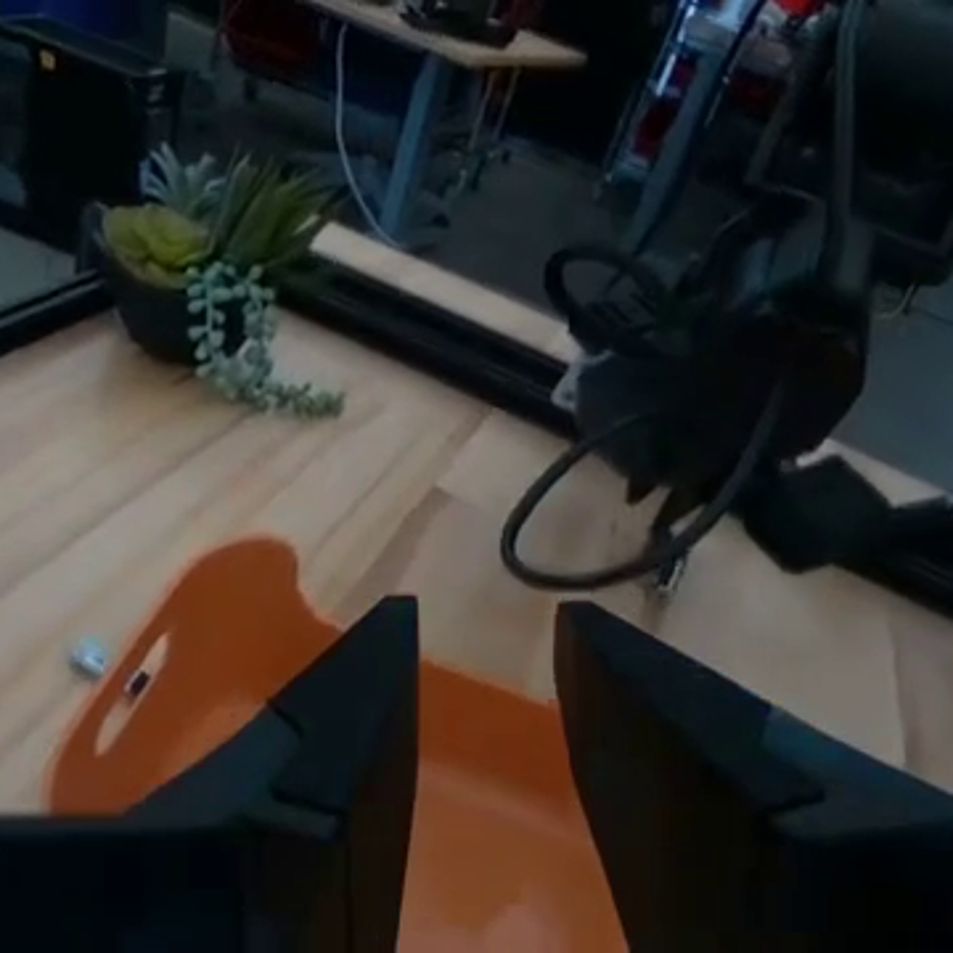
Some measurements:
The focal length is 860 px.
<question>Needed: the hand-frame displacement taking the fingertips to the orange tray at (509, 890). I need it in centimetres.</question>
<answer>right by 2.7 / down by 18.8 / forward by 14.4</answer>
